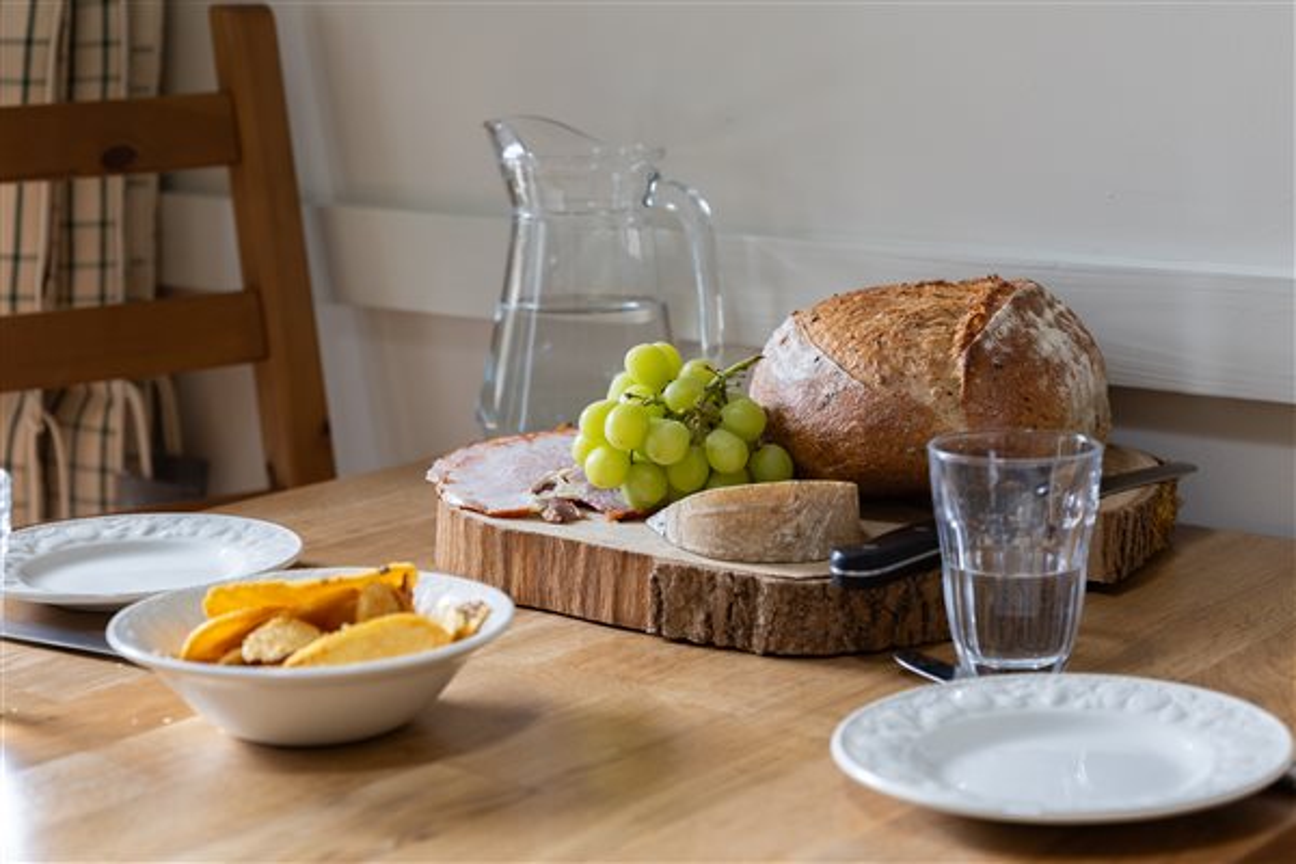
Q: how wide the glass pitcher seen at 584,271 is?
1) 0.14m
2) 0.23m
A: 1)
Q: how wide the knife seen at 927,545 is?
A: 0.02m
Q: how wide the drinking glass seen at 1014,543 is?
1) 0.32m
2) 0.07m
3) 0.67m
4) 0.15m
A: 2)
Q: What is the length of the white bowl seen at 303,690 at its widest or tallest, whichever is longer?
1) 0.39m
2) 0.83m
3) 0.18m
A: 3)
